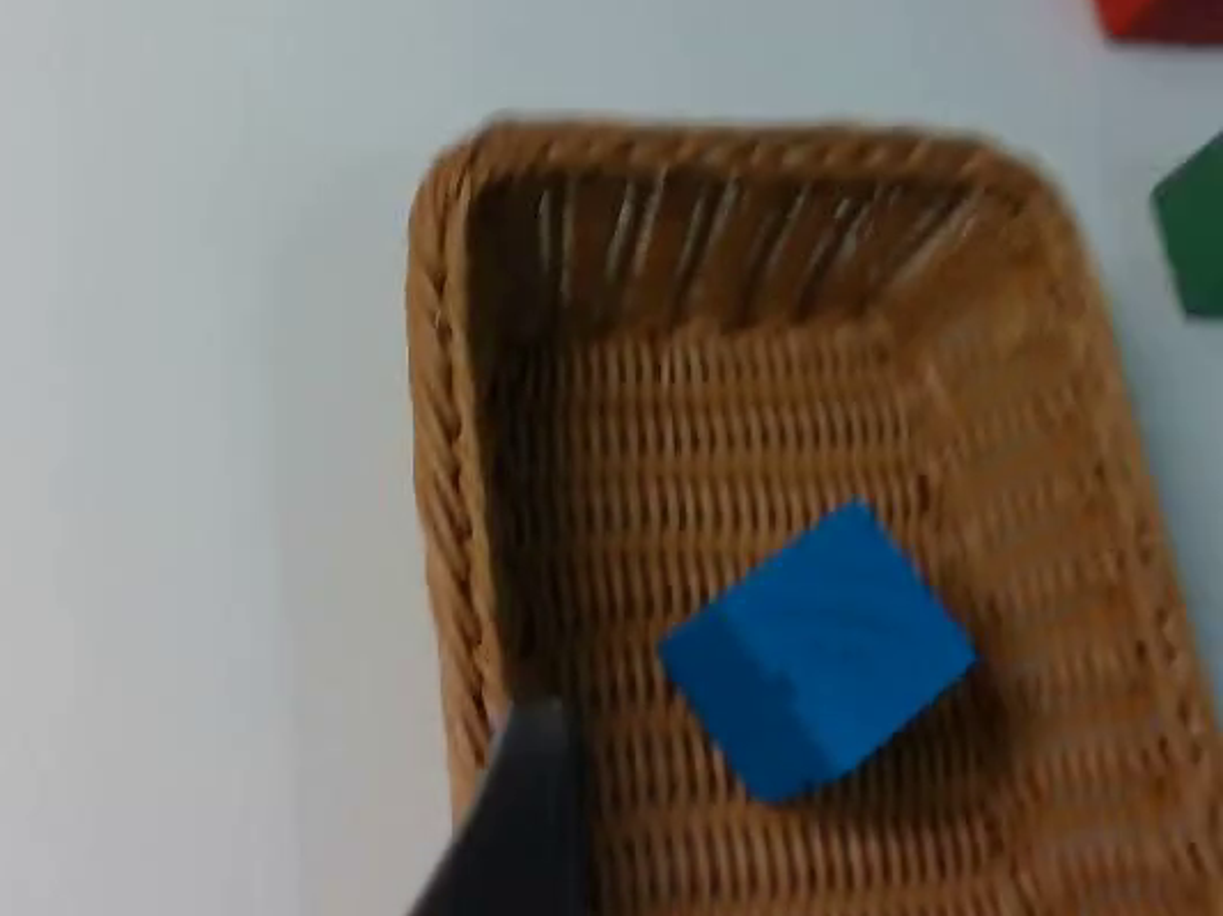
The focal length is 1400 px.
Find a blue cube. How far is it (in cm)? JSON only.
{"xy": [813, 646], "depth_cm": 34.5}
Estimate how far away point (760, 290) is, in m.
0.43
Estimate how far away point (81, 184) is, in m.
0.41
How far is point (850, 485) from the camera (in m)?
0.43
